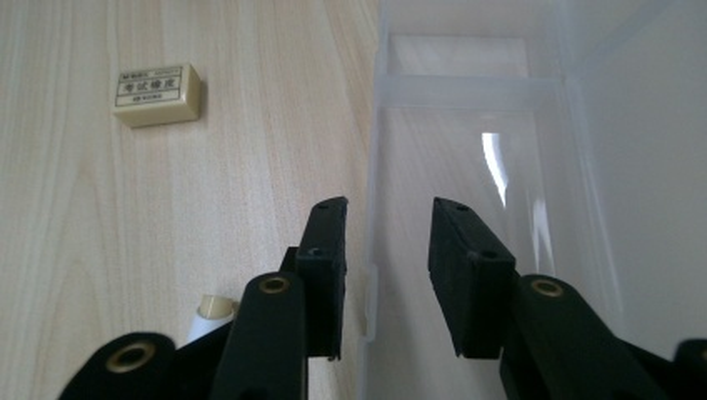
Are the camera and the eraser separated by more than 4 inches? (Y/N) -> Y
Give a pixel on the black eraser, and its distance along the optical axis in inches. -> no black eraser in view
